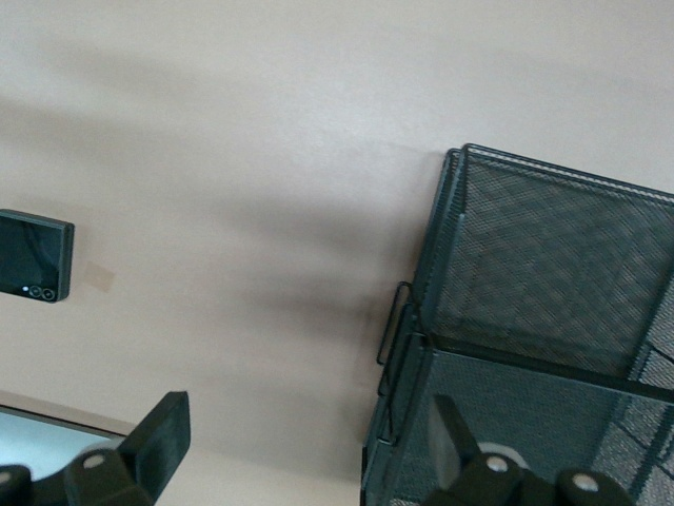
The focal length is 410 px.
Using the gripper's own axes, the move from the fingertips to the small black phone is 11 inches to the left, 2 inches up and 10 inches forward.
